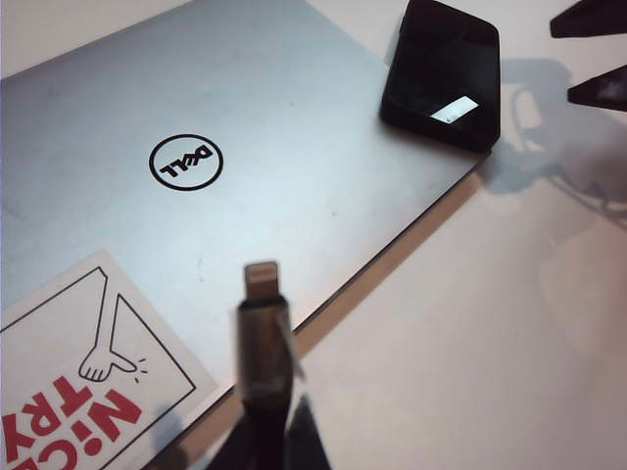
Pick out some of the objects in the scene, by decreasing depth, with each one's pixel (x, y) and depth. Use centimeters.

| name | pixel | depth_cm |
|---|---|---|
| black smartphone | [443, 82] | 31.0 |
| silver Dell laptop | [195, 143] | 26.1 |

